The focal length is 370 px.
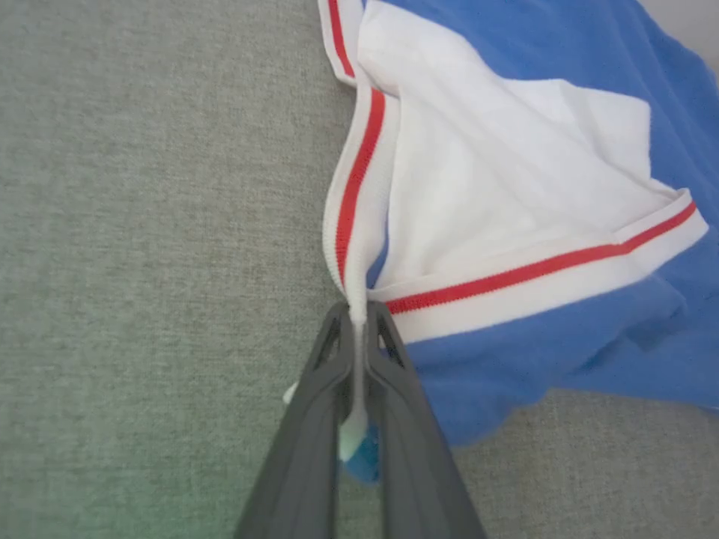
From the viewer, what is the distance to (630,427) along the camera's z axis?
0.427 feet

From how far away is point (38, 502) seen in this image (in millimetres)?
83

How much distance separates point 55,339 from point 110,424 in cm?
2.5

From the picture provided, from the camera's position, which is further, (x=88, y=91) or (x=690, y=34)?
(x=690, y=34)

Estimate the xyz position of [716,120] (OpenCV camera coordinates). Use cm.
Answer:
(20.2, -8.4, 19.2)

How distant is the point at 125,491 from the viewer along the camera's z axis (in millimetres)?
87

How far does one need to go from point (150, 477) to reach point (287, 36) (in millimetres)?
156

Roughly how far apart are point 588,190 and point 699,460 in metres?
0.115

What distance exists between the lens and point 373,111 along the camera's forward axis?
0.121 m

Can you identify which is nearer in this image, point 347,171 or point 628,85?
point 347,171

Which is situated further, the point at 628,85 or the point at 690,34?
the point at 690,34

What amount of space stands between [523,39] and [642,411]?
168mm

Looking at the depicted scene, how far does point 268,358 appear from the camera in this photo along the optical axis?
0.103 metres

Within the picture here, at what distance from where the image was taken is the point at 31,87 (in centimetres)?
11.1

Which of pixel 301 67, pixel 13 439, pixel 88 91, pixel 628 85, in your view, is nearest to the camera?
pixel 13 439

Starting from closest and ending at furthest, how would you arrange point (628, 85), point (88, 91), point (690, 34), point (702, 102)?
point (88, 91) < point (628, 85) < point (702, 102) < point (690, 34)

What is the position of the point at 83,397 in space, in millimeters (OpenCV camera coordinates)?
(-67, 31, 90)

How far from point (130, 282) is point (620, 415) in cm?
16.6

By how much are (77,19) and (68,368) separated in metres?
0.119

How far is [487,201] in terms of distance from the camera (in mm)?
117

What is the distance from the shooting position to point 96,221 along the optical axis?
103 millimetres

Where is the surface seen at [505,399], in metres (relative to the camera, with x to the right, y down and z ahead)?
(0.042, 0.037, 0.105)

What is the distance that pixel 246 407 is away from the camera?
9.8 cm
